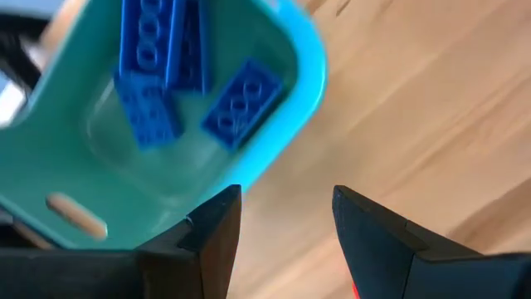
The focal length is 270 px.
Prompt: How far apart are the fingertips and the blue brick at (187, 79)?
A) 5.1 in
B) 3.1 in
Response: A

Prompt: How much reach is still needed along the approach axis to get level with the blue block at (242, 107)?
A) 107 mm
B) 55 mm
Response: A

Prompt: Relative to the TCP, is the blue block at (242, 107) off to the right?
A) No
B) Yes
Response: A

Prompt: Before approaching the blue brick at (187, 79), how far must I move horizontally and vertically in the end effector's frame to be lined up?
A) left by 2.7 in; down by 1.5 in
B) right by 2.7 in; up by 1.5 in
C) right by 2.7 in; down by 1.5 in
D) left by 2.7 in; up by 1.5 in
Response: D

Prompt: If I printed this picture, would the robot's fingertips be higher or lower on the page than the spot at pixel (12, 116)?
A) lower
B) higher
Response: A

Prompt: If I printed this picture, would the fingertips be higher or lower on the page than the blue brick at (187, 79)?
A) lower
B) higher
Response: A

